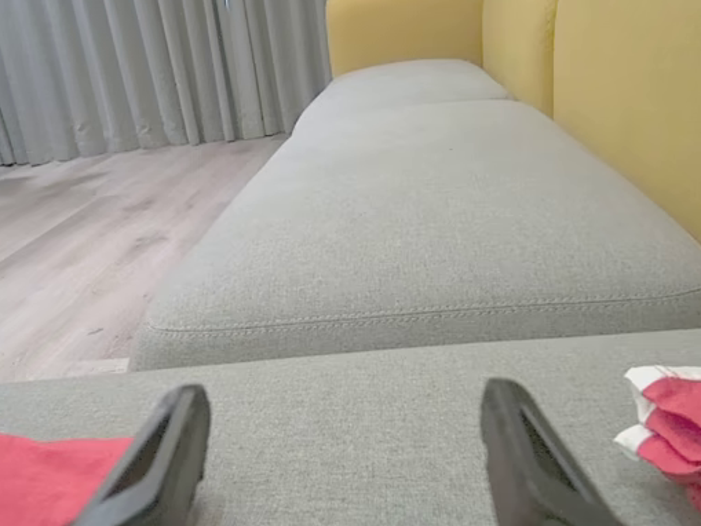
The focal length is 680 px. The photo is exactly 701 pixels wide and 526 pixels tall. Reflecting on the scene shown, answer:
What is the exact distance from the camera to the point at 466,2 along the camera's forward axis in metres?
2.65

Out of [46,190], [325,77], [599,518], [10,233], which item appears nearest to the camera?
[599,518]

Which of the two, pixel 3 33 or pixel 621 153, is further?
pixel 3 33

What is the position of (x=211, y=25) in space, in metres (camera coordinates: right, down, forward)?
(-0.713, -1.203, 3.622)

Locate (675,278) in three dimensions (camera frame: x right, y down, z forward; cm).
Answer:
(27.5, 1.4, 58.1)

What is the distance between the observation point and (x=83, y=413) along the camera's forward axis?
1.254ft

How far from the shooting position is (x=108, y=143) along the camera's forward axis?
384.3 centimetres

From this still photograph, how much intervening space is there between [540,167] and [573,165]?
0.138ft

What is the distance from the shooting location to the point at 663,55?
0.85 metres

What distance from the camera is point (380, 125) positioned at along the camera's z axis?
4.237ft

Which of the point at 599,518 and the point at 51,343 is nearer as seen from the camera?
the point at 599,518

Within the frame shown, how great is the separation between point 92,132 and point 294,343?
361.0 centimetres

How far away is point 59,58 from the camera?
370.7 centimetres

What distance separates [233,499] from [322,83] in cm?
353.5

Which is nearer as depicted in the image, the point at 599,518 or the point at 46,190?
the point at 599,518

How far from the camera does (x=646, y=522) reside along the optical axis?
0.25 meters

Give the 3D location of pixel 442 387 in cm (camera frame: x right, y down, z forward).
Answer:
(5.0, 6.8, 36.7)

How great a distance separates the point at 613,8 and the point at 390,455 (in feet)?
3.18

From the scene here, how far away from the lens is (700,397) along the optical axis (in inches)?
10.20

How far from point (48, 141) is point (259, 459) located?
3.98 metres

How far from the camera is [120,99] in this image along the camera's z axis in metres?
3.77

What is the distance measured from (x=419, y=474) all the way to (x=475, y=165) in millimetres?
665

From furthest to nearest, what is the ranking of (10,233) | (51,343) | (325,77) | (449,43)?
(325,77) > (449,43) > (10,233) > (51,343)
